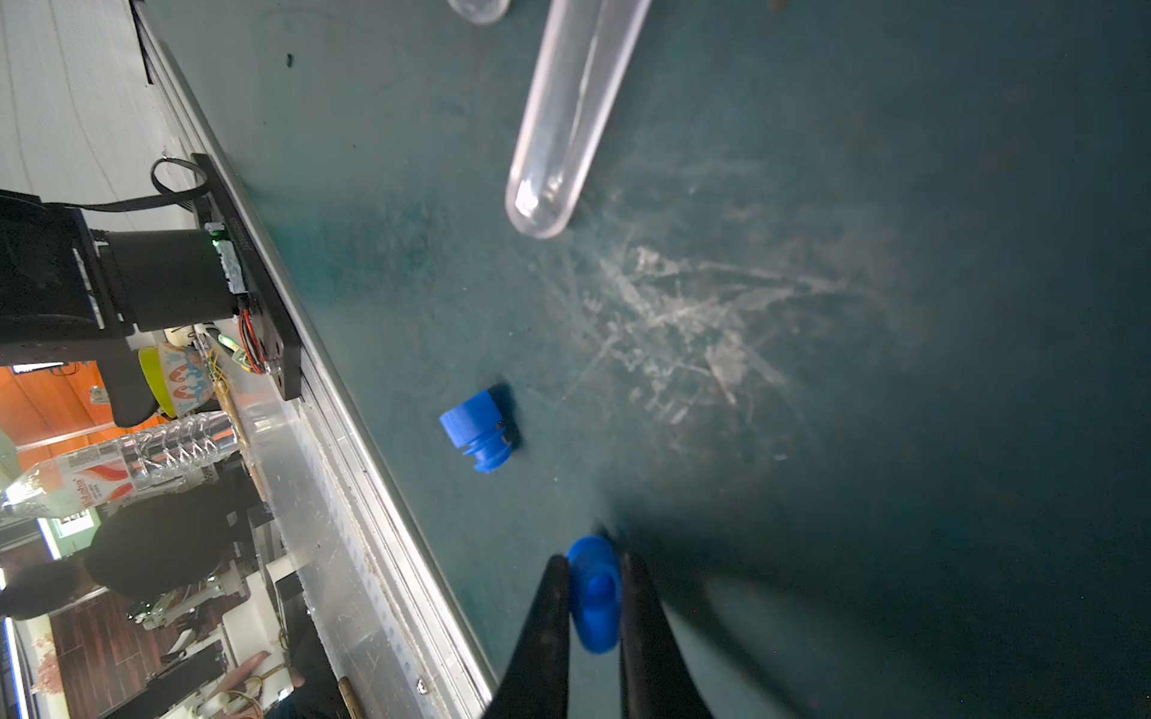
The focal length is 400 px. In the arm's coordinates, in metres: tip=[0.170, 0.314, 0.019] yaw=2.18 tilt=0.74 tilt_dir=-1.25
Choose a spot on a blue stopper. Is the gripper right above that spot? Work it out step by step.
Blue stopper: pixel (597, 616)
Spot straight below the gripper: (590, 580)
Gap right in the image ≈ 0.008 m
Gap up in the image ≈ 0.001 m
Image right, in the arm's axes = (cos(yaw), sin(yaw)) = (cos(2.18), sin(2.18)) = (-0.572, 0.820)
Image up, in the arm's axes = (-sin(yaw), cos(yaw)) = (-0.820, -0.572)
Move = gap right · image right + gap up · image up = 0.008 · (-0.572, 0.820) + 0.001 · (-0.820, -0.572) = (-0.005, 0.006) m
Target = tip + move = (0.170, 0.314) + (-0.005, 0.006) = (0.165, 0.320) m
Length of the move = √((-0.005)² + 0.006²) = 0.008 m
Lined up (within 0.02 m)? 0.008 < 0.02, so yes
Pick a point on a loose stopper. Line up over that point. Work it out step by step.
Loose stopper: pixel (475, 437)
Spot straight below the gripper: (590, 580)
Gap right in the image ≈ -0.040 m
Gap up in the image ≈ 0.022 m
Image right, in the arm's axes = (cos(yaw), sin(yaw)) = (cos(2.18), sin(2.18)) = (-0.572, 0.820)
Image up, in the arm's axes = (-sin(yaw), cos(yaw)) = (-0.820, -0.572)
Move = gap right · image right + gap up · image up = -0.040 · (-0.572, 0.820) + 0.022 · (-0.820, -0.572) = (0.005, -0.045) m
Target = tip + move = (0.170, 0.314) + (0.005, -0.045) = (0.175, 0.269) m
Length of the move = √(0.005² + (-0.045)²) = 0.045 m
Lined up before the move (within 0.02 m)? 0.045 ≥ 0.02, so no
